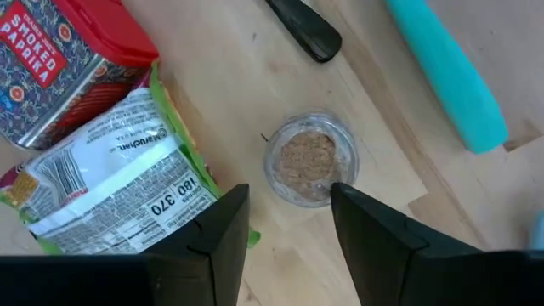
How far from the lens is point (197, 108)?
172 millimetres

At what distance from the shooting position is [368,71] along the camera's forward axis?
0.15 meters

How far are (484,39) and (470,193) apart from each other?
0.271 ft

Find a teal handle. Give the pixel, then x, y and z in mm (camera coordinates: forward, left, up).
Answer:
(450,76), at (133, -87, 36)

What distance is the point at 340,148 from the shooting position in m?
0.11

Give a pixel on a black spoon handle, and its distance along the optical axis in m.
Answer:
(306,31), 0.147 m

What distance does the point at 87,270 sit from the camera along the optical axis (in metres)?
0.04

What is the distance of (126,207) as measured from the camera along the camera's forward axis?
0.14 meters

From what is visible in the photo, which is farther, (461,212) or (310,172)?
(461,212)

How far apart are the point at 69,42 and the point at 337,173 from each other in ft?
0.44

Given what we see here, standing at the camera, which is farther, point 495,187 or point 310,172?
point 495,187

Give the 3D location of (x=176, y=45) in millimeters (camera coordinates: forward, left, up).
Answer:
(165, 57, 64)

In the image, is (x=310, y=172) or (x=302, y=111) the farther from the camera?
(x=302, y=111)

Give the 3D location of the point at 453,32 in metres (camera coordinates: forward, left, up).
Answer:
(0.139, -0.093, 0.061)

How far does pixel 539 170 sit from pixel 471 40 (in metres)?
0.08

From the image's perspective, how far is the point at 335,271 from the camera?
0.602ft

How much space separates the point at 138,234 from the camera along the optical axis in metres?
0.15

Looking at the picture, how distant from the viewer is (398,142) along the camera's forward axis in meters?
0.16

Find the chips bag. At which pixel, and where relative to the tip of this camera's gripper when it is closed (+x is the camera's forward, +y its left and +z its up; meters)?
(119,187), offset (0.031, 0.088, 0.000)

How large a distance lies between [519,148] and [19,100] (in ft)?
0.86

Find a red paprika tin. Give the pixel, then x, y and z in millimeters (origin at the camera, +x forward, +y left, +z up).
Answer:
[60,59], at (130, 100, 44)
